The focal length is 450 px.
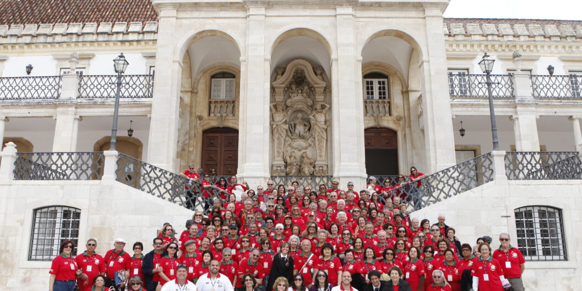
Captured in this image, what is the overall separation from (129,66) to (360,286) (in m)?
17.0

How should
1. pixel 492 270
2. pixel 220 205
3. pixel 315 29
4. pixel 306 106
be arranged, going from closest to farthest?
pixel 492 270 < pixel 220 205 < pixel 315 29 < pixel 306 106

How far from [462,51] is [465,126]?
3.75 m

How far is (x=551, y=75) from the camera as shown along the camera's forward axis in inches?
754

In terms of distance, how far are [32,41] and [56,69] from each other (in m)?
1.81

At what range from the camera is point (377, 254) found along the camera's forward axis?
815 cm

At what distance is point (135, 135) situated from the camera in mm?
20707

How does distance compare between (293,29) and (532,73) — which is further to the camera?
(532,73)

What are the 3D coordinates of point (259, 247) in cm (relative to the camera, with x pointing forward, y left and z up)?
(787, 55, -176)

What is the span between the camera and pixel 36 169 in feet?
41.9

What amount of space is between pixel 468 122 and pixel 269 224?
14.0 metres

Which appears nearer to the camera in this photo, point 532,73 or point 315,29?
point 315,29

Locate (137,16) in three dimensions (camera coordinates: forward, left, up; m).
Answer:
(22.77, 7.78, 6.55)

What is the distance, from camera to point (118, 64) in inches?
531

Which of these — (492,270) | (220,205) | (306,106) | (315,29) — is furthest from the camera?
(306,106)

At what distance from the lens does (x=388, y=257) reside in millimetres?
7453

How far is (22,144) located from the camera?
21256mm

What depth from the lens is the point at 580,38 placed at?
2151 centimetres

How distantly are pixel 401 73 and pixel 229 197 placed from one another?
34.9 ft

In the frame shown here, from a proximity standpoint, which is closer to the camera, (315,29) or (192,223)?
(192,223)

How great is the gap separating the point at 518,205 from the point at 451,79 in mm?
7708

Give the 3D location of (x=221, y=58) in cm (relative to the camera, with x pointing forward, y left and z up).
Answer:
(1970, 305, 378)

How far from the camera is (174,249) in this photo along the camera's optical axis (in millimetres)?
7456
